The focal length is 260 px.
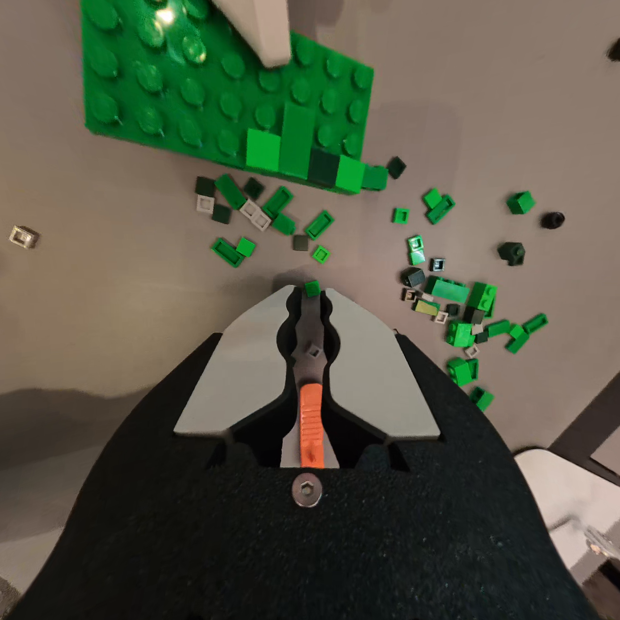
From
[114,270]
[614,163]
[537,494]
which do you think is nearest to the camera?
[114,270]

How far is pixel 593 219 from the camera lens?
16.7cm

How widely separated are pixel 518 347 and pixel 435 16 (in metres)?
0.196

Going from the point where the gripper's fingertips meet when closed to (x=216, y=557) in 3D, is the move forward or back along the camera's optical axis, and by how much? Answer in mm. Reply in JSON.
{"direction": "back", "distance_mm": 102}

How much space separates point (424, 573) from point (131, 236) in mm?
162

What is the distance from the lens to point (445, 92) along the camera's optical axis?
0.443 ft

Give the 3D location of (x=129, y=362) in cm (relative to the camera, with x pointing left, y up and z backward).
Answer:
(10.4, -3.0, -15.0)

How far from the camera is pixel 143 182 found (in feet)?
0.417

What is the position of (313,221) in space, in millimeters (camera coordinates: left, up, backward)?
(-2, 49, -143)

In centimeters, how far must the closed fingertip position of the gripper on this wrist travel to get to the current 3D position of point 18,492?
21.9

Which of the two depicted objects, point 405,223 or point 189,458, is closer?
point 189,458

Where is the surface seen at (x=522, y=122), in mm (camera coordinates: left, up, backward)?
(-118, 104, -144)

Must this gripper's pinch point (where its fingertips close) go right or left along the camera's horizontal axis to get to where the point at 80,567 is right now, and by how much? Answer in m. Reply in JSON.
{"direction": "left", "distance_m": 0.038}

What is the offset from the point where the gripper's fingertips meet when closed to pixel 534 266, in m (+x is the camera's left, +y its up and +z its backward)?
(-0.147, 0.019, -0.027)

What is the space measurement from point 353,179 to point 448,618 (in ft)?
0.287

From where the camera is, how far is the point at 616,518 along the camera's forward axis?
0.252 meters

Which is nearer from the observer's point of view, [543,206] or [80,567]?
[80,567]

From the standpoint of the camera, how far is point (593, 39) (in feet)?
0.452

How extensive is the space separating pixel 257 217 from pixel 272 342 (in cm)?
7.6

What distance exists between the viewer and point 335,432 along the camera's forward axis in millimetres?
73

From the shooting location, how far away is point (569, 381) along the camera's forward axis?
202 millimetres

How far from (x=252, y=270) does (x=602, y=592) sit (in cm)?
326.4

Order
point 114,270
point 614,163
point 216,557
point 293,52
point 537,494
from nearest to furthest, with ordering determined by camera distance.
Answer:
1. point 216,557
2. point 293,52
3. point 114,270
4. point 614,163
5. point 537,494

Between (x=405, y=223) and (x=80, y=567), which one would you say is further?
(x=405, y=223)

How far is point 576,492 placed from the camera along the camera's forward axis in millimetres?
234

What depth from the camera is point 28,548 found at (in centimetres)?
17.3
